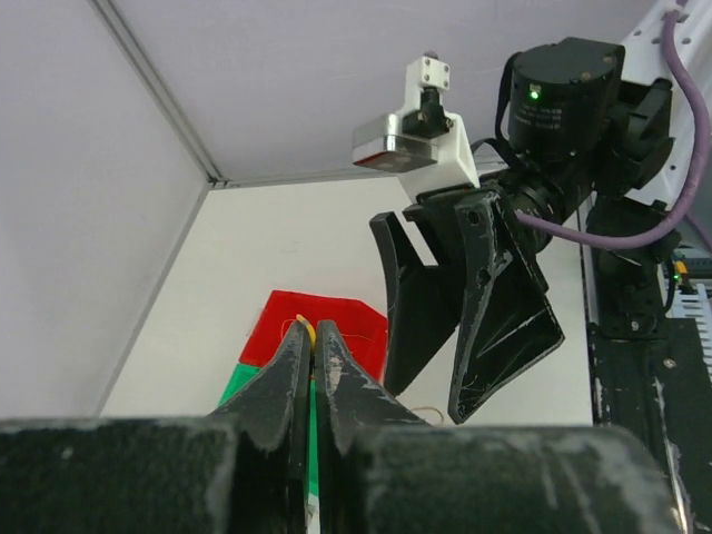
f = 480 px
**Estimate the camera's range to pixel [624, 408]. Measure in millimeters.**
~558 millimeters

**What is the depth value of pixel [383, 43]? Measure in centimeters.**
~77.9 centimeters

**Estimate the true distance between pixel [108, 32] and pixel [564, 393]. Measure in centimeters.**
~90.5 centimeters

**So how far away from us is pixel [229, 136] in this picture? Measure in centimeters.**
~98.7 centimeters

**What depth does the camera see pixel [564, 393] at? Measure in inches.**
~23.1 inches

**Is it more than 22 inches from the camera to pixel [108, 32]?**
yes

